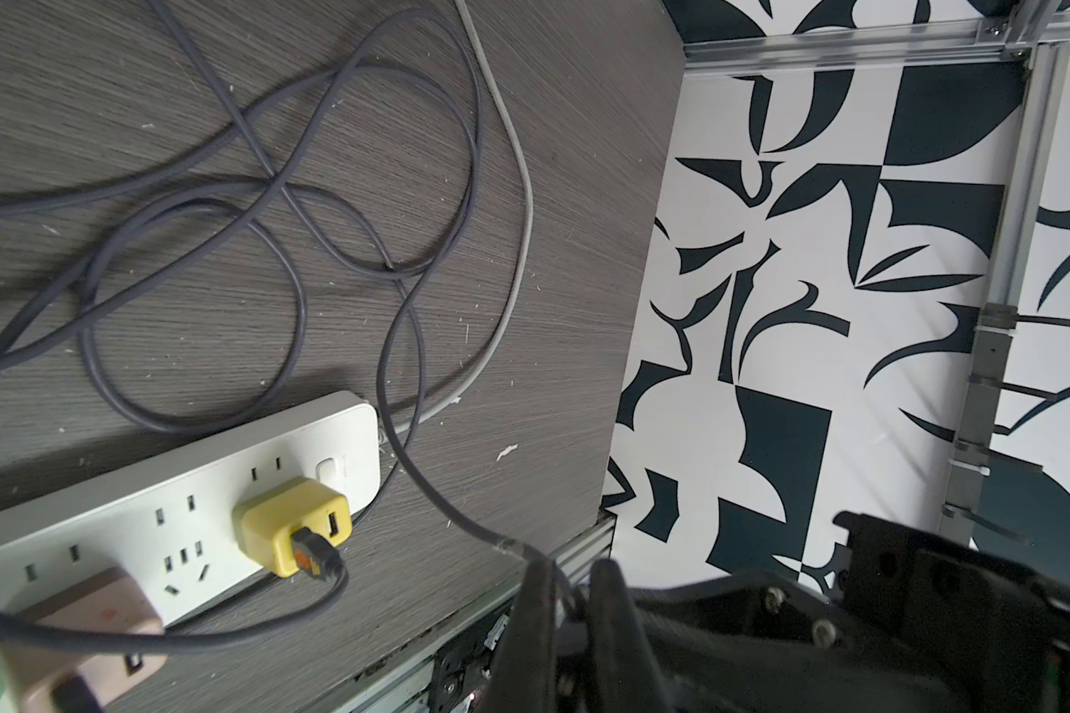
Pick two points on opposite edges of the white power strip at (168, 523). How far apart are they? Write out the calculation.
Physical size ≈ 7.7 cm
Opposite edges: (146, 459), (198, 605)
Size in the image = sqrt((198 - 146)^2 + (605 - 459)^2) = 155 px
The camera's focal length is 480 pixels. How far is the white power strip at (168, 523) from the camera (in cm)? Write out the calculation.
Distance from the camera = focal length * physical size / size in the image = 480 * 7.7 / 155 = 23.8 cm
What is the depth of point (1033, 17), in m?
0.549
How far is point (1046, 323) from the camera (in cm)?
56.9
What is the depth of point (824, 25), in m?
0.689
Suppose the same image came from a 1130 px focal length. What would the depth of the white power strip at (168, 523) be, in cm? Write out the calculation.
Distance from the camera = focal length * physical size / size in the image = 1130 * 7.7 / 155 = 56.1 cm
